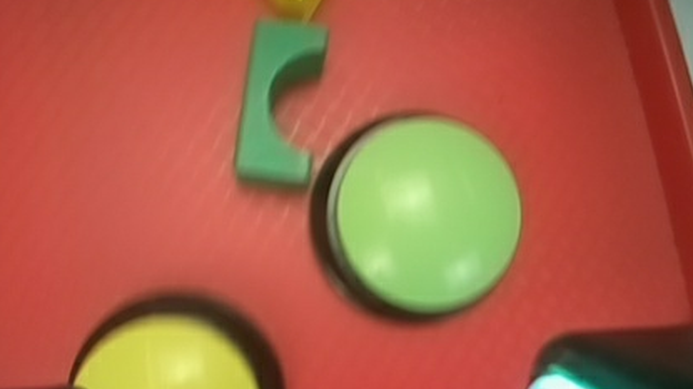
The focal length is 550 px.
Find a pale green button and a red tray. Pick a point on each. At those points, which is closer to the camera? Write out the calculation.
Pale green button: at (424, 194), depth ≈ 20.7 cm
Red tray: at (39, 30), depth ≈ 23.8 cm
Comparison: 20.7 < 23.8
Answer: pale green button
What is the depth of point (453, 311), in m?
0.22
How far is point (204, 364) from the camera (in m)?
0.20
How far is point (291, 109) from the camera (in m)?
0.24
